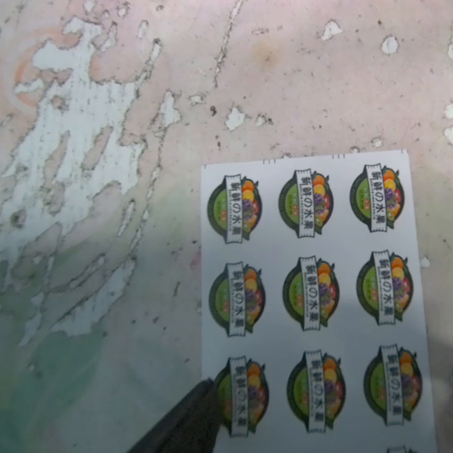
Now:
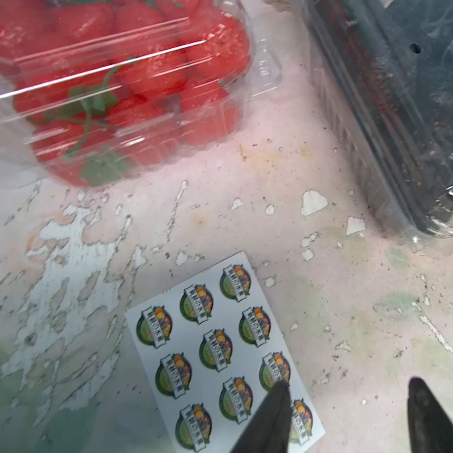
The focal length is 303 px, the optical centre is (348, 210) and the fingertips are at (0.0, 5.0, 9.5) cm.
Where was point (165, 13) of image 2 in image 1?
out of view
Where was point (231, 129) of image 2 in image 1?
out of view
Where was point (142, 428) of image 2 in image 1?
[163, 384]
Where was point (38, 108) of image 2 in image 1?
out of view
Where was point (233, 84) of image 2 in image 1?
out of view
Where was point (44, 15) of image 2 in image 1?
out of view
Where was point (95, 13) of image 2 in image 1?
out of view
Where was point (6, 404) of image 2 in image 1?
out of view
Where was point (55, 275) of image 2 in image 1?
[51, 126]
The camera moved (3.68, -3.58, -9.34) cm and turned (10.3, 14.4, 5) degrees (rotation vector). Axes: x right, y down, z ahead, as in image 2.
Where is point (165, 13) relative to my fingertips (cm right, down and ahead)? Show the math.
In image 1: out of view, so can't triangulate
Depth by eye: about 15.1 cm
Right of the camera: about -9.1 cm
Down from the camera: about -9.3 cm
From the fingertips = (right, down, depth) - fingertips = (-9.1, -9.3, 15.1) - (0.0, 5.0, 9.5) = (-9.1, -14.3, 5.6) cm
If I closed now, would that point be between the fingertips? no
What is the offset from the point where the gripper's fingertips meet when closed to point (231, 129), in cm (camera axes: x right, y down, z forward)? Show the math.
In image 1: out of view, so can't triangulate
Depth by eye: about 21.3 cm
Right of the camera: about -8.2 cm
Down from the camera: about -5.4 cm
From the fingertips = (right, down, depth) - fingertips = (-8.2, -5.4, 21.3) - (0.0, 5.0, 9.5) = (-8.2, -10.4, 11.8) cm
If I closed now, would that point be between the fingertips? no
